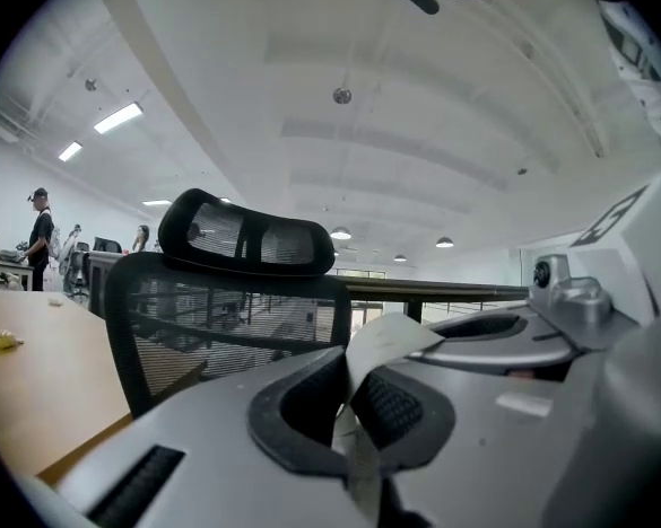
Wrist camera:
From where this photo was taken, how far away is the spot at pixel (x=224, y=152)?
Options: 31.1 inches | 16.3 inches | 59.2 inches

59.2 inches

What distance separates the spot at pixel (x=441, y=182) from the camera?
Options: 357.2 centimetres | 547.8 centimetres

357.2 centimetres

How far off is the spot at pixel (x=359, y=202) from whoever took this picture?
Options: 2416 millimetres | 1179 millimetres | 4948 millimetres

4948 millimetres

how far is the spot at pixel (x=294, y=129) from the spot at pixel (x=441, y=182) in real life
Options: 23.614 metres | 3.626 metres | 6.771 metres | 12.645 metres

3.626 metres

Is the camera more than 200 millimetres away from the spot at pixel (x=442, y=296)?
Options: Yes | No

Yes

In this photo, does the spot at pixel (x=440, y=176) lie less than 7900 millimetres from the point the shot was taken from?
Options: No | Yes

Yes

